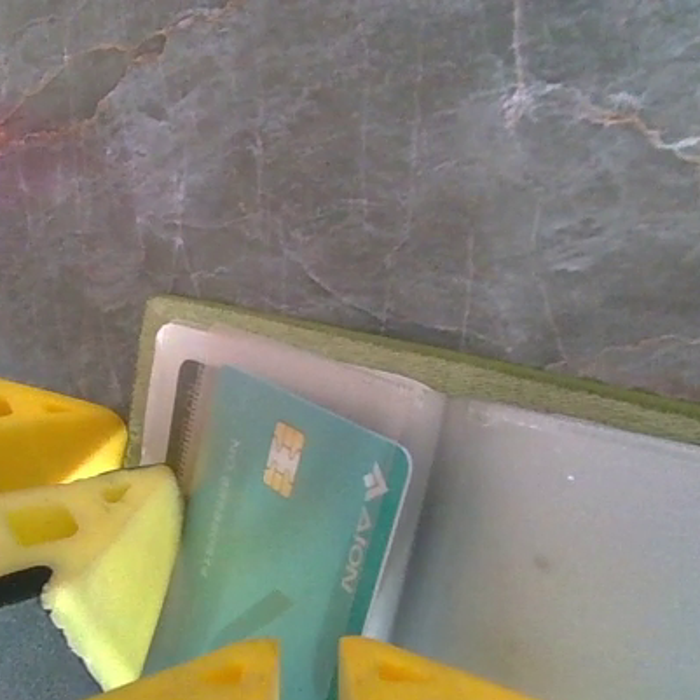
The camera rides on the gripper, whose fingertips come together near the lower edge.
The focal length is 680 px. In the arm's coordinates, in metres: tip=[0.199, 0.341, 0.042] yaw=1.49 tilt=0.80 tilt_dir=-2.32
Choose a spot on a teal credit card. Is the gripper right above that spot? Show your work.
Teal credit card: pixel (295, 487)
Spot straight below the gripper: (386, 635)
Error right in the picture ≈ -0.013 m
Error up in the picture ≈ 0.023 m
Picture right, in the arm's axes = (cos(yaw), sin(yaw)) = (cos(1.49), sin(1.49)) = (0.081, 0.997)
Picture up, in the arm's axes = (-sin(yaw), cos(yaw)) = (-0.997, 0.081)
Move = error right · picture right + error up · picture up = -0.013 · (0.081, 0.997) + 0.023 · (-0.997, 0.081) = (-0.024, -0.011) m
Target = tip + move = (0.199, 0.341) + (-0.024, -0.011) = (0.175, 0.330) m
Distance to move = √((-0.024)² + (-0.011)²) = 0.026 m
Lined up (within 0.02 m)? 0.026 ≥ 0.02, so no
